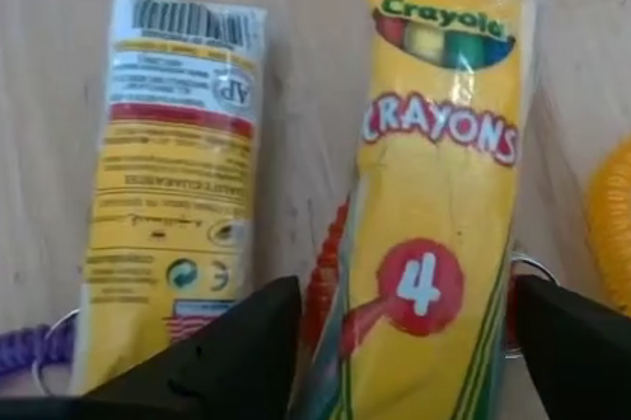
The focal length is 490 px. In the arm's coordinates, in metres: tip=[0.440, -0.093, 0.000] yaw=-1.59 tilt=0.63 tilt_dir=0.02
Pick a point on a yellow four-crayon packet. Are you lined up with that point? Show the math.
Yellow four-crayon packet: pixel (428, 216)
Where the gripper would land, going straight down: (408, 291)
Offset right in the picture: about 0.002 m
Offset up in the picture: about 0.008 m
Picture right, in the arm's axes = (cos(yaw), sin(yaw)) = (cos(-1.59), sin(-1.59)) = (-0.019, -1.000)
Picture up, in the arm's axes = (-sin(yaw), cos(yaw)) = (1.000, -0.019)
Move = offset right * picture right + offset up * picture up = 0.002 * (-0.019, -1.000) + 0.008 * (1.000, -0.019) = (0.008, -0.002) m
Goal = tip + move = (0.440, -0.093) + (0.008, -0.002) = (0.448, -0.095) m
Length of the move = sqrt(0.008^2 + (-0.002)^2) = 0.008 m
Lined up (within 0.02 m)? 0.008 < 0.02, so yes
